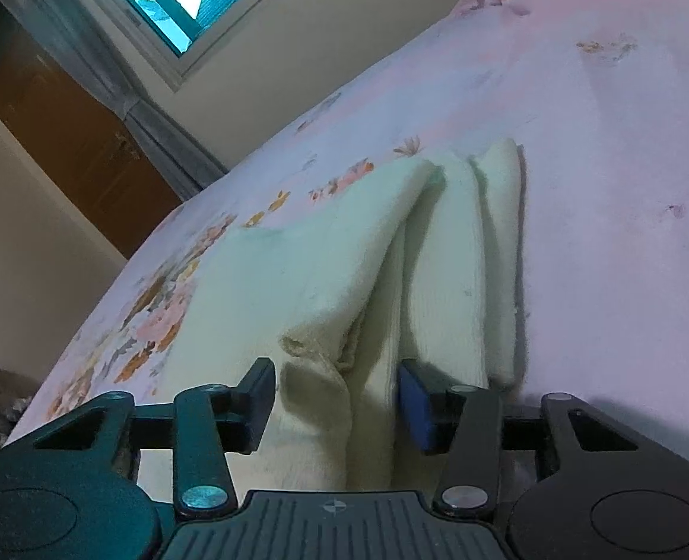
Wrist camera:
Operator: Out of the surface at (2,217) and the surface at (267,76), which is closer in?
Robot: The surface at (267,76).
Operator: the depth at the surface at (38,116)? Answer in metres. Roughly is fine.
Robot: 2.0 metres.
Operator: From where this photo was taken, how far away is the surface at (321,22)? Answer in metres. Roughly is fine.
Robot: 1.5 metres.
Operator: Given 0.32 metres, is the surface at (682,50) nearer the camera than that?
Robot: Yes.
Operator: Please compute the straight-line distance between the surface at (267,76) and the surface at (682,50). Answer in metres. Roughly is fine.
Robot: 1.7 metres.
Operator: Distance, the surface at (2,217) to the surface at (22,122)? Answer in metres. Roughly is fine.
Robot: 0.6 metres.
